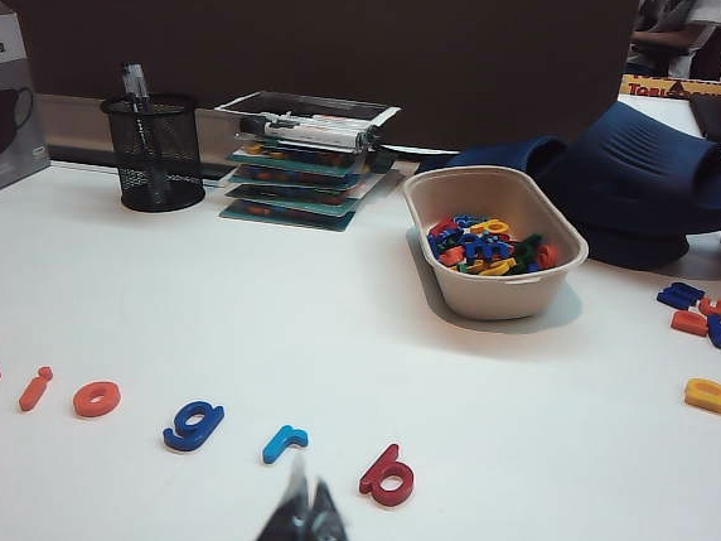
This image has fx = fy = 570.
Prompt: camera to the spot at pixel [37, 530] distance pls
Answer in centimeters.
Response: Looks like 26.2 centimeters.

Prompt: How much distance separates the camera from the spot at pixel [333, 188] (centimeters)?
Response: Roughly 57.3 centimeters from the viewpoint.

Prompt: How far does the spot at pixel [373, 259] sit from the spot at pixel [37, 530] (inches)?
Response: I get 12.3 inches.

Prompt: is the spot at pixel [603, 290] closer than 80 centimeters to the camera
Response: Yes

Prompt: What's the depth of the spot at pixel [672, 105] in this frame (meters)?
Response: It's roughly 1.038 meters from the lens.

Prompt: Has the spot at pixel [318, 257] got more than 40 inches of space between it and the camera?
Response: No

